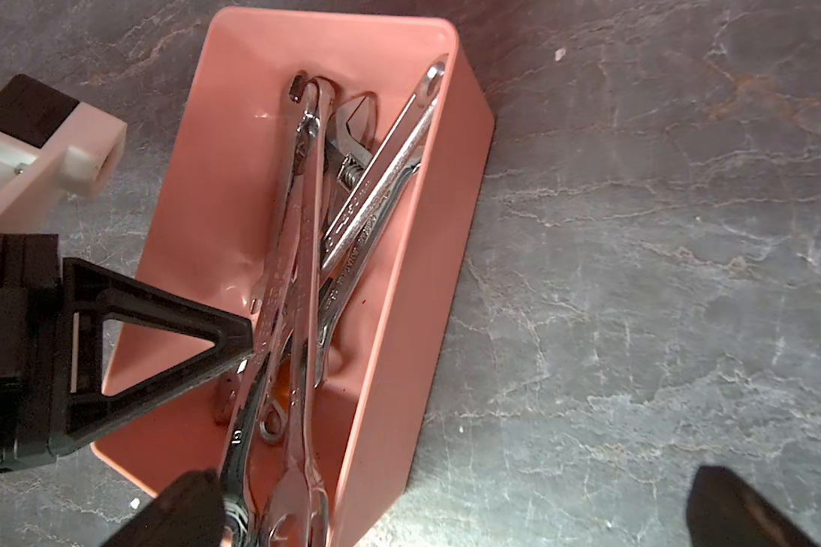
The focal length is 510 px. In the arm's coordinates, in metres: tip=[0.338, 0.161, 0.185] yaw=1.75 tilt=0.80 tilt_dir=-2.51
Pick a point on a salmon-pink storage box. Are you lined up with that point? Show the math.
Salmon-pink storage box: at (209, 235)
Spot straight below the gripper: (595, 408)
Gap right in the picture: about -0.213 m
Gap up in the picture: about 0.086 m
Picture right, in the arm's axes = (cos(yaw), sin(yaw)) = (cos(1.75), sin(1.75)) = (-0.178, 0.984)
Picture up, in the arm's axes = (-sin(yaw), cos(yaw)) = (-0.984, -0.178)
Move = gap right * picture right + gap up * picture up = -0.213 * (-0.178, 0.984) + 0.086 * (-0.984, -0.178) = (-0.047, -0.225) m
Goal = tip + move = (0.338, 0.161) + (-0.047, -0.225) = (0.291, -0.064) m
Distance to move = sqrt((-0.047)^2 + (-0.225)^2) = 0.230 m
Lined up (within 0.02 m)? 0.230 >= 0.02, so no
